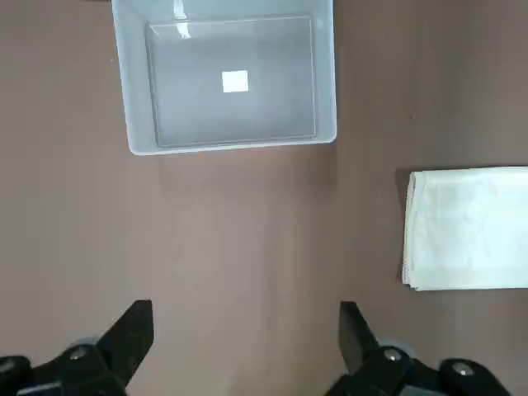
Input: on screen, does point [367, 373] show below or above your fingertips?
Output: Point [367, 373] appears below the fingertips in the photo.
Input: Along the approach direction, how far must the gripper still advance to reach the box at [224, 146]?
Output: About 36 centimetres along the axis.
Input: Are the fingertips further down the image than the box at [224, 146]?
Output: Yes.
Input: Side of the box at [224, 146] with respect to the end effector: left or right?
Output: Going by the photo, left.
